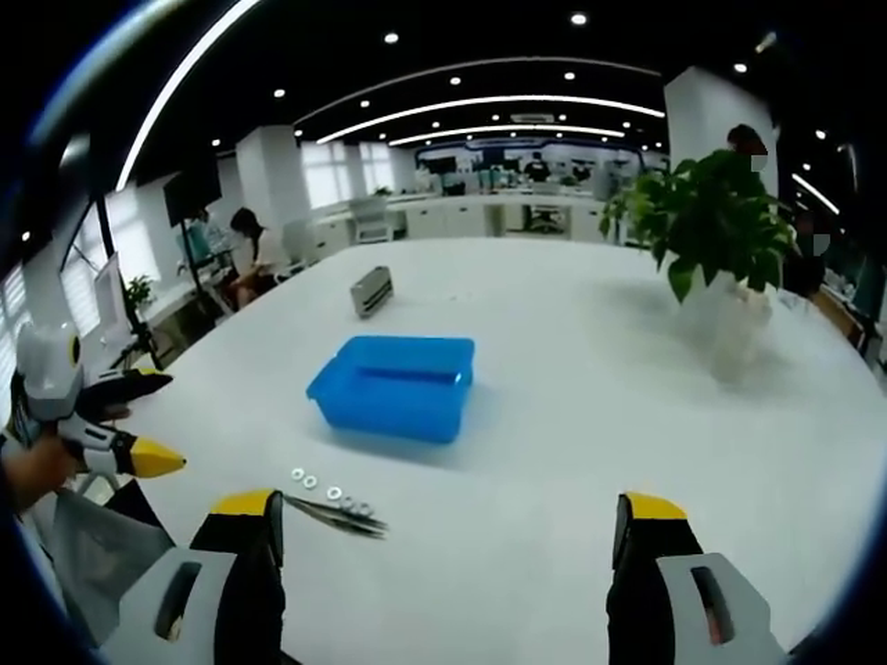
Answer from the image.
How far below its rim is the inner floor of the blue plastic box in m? 0.050 m.
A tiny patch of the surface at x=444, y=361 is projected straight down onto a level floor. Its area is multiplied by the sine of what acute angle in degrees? 9°.
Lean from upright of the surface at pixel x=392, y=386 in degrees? 89°.
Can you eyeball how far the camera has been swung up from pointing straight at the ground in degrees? 60°.
